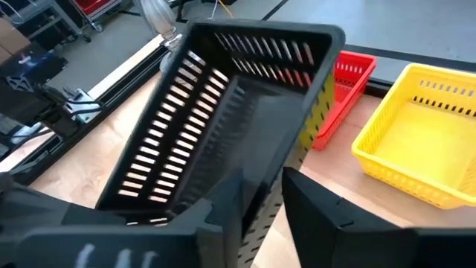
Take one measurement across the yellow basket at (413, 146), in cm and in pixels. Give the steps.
Real size ≈ 16.1 cm
Edges: (413, 63), (413, 195)
Size in pixels = 195 − 63 = 132 px
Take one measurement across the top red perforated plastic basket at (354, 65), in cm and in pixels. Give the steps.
Real size ≈ 15.0 cm
Edges: (315, 149), (360, 53)
Size in pixels = √((360 − 315)² + (149 − 53)²) = 106 px
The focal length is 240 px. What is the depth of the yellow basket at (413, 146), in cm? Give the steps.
Depth = focal length × real size ÷ size in pixels = 240 × 16.1 ÷ 132 = 29.3 cm
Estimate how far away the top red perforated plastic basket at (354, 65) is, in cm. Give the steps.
Depth = focal length × real size ÷ size in pixels = 240 × 15.0 ÷ 106 = 34.0 cm
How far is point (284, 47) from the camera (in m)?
0.127
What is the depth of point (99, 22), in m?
3.722
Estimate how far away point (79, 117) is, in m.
0.572
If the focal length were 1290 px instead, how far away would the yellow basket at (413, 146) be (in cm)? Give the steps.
Depth = focal length × real size ÷ size in pixels = 1290 × 16.1 ÷ 132 = 157.3 cm
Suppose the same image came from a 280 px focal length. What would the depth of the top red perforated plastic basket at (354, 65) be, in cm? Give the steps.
Depth = focal length × real size ÷ size in pixels = 280 × 15.0 ÷ 106 = 39.6 cm
